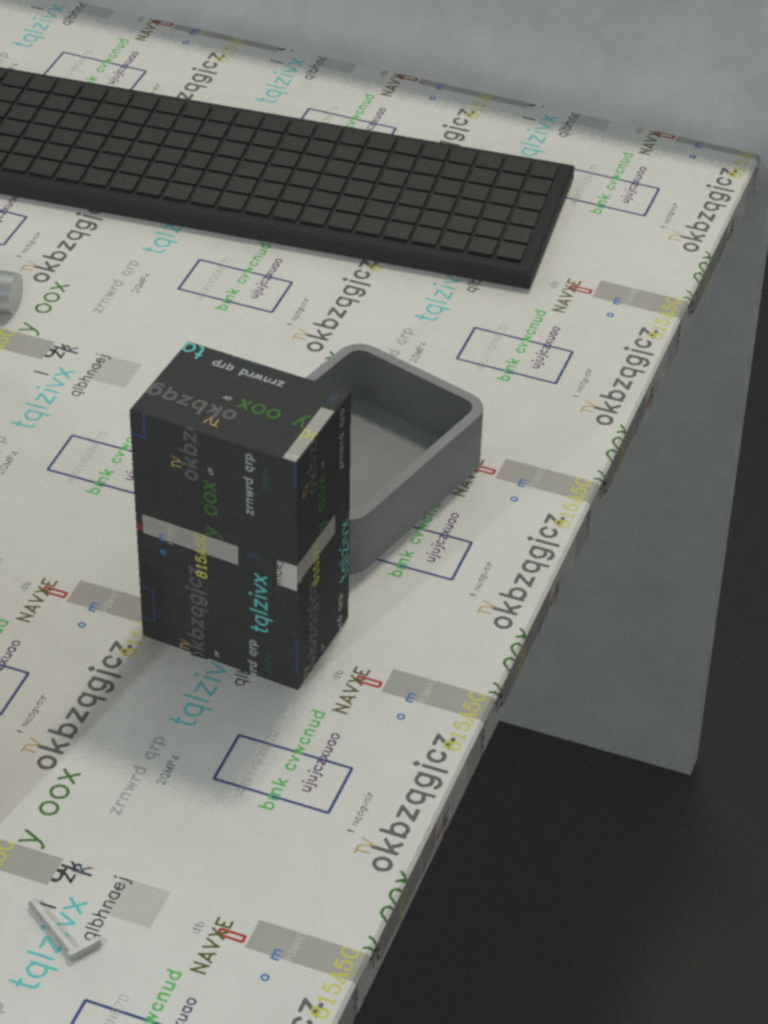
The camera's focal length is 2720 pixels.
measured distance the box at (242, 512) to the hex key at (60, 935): 24 cm
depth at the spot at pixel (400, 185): 182 cm
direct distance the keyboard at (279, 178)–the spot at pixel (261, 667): 45 cm
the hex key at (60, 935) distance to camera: 135 cm
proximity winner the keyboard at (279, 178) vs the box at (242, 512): the box
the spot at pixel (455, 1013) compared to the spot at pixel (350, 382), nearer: the spot at pixel (350, 382)
